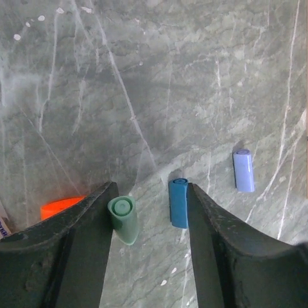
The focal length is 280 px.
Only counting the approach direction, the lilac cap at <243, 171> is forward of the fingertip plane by four centimetres.
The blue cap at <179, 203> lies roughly three centimetres from the fingertips.
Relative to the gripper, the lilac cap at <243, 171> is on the right.
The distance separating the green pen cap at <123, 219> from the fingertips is three centimetres.
